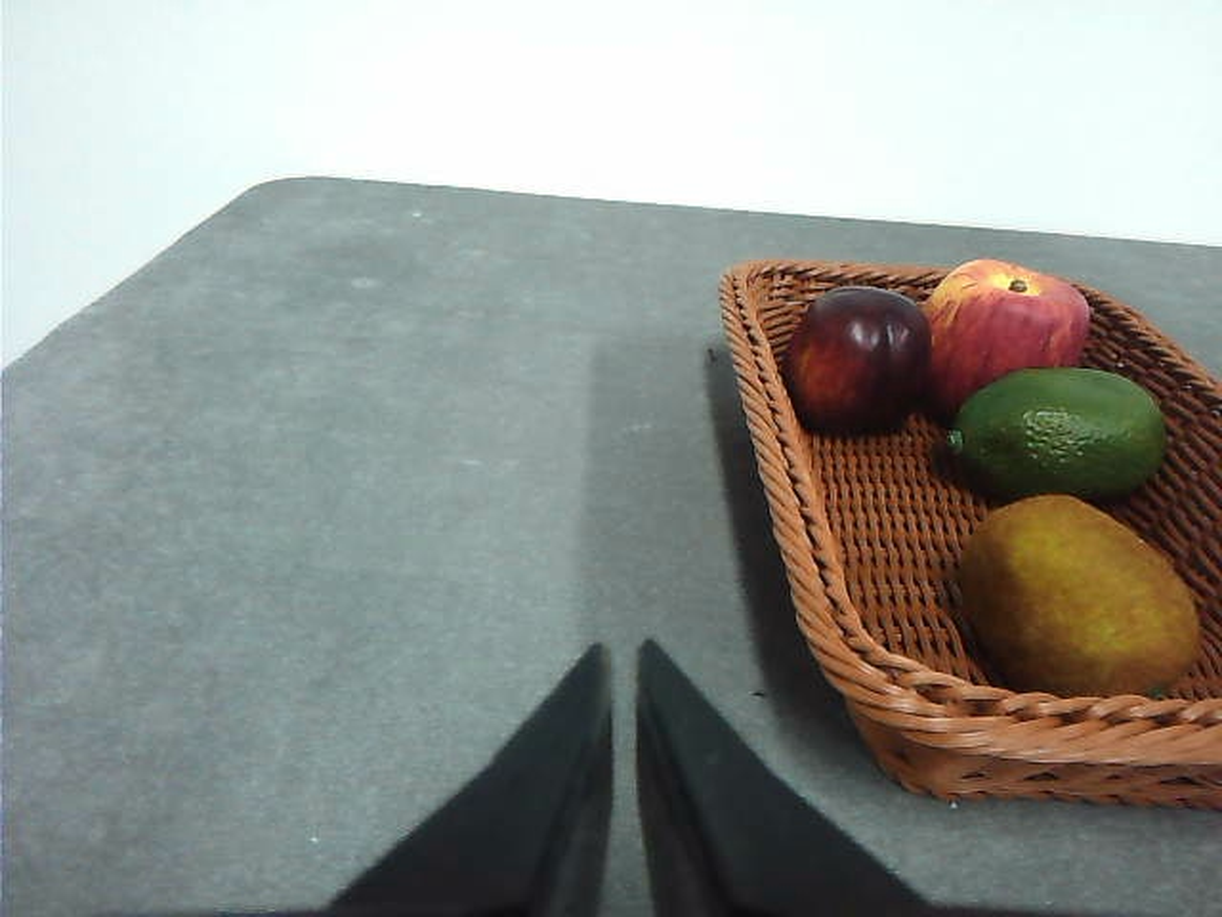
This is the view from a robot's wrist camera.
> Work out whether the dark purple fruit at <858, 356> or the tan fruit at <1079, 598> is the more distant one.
Looks like the dark purple fruit.
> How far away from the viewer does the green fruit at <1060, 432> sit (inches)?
Roughly 12.9 inches.
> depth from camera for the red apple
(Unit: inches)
Around 14.4 inches.
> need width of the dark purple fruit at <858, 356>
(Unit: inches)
2.4 inches, roughly.
